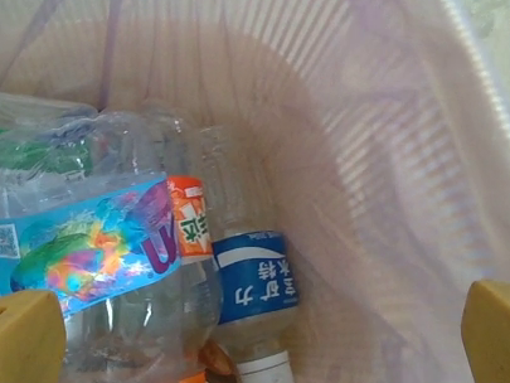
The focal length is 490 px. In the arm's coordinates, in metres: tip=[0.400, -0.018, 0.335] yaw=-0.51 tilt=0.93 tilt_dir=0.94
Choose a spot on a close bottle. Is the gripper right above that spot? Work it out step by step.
Close bottle: at (261, 294)
Where the gripper would land: (200, 347)
Error right in the image ≈ 0.034 m
Error up in the image ≈ 0.029 m
Image right, in the arm's axes = (cos(yaw), sin(yaw)) = (cos(-0.51), sin(-0.51)) = (0.873, -0.488)
Image up, in the arm's axes = (-sin(yaw), cos(yaw)) = (0.488, 0.873)
Move = error right × image right + error up × image up = 0.034 × (0.873, -0.488) + 0.029 × (0.488, 0.873) = (0.044, 0.009) m
Target = tip + move = (0.400, -0.018) + (0.044, 0.009) = (0.444, -0.009) m
Distance to move = √(0.044² + 0.009²) = 0.045 m
Lined up (within 0.02 m)? 0.045 ≥ 0.02, so no
